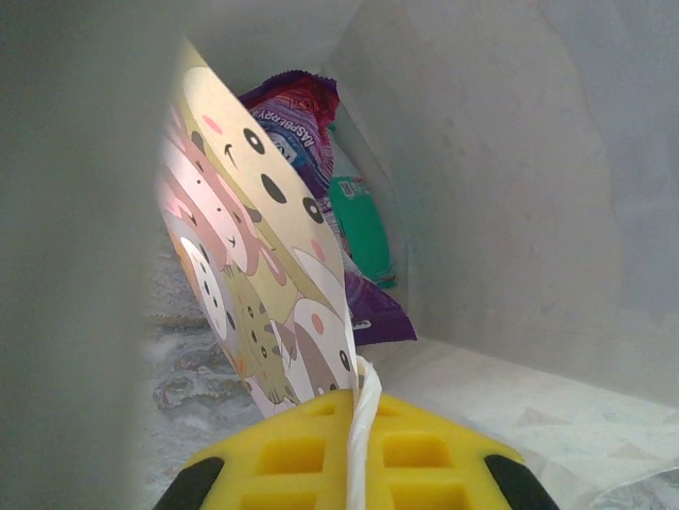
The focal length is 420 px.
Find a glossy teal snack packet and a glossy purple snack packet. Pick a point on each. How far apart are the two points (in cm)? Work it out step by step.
Glossy teal snack packet: pixel (361, 225), depth ≈ 30.6 cm
Glossy purple snack packet: pixel (300, 112), depth ≈ 19.5 cm
Difference across the image ≈ 5.6 cm
Depth difference = 30.6 - 19.5 = 11.1 cm
Total distance = √(difference across the image² + depth difference²) = √(5.6² + 11.1²) = 12.4 cm
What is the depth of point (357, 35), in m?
0.25
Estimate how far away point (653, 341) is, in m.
0.15
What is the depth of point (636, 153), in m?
0.14
